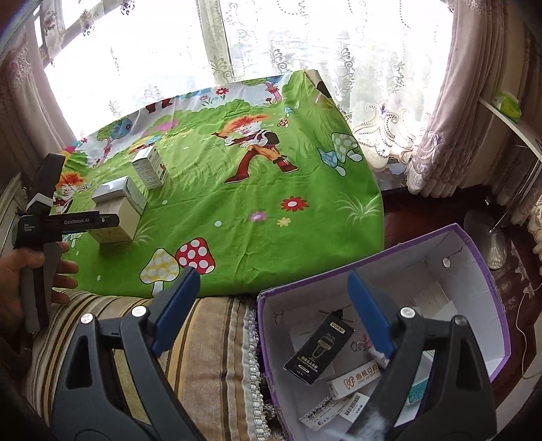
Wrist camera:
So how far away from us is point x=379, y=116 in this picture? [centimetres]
Maybe 76.3 centimetres.
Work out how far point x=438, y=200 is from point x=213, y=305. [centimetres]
Around 126.7 centimetres, point to point.
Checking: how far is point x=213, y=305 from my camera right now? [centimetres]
That's 20.2 centimetres.
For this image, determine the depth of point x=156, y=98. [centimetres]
Depth: 58.1 centimetres.
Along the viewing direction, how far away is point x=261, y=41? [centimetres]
Around 50.6 centimetres.
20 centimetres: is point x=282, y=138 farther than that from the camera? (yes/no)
Yes.
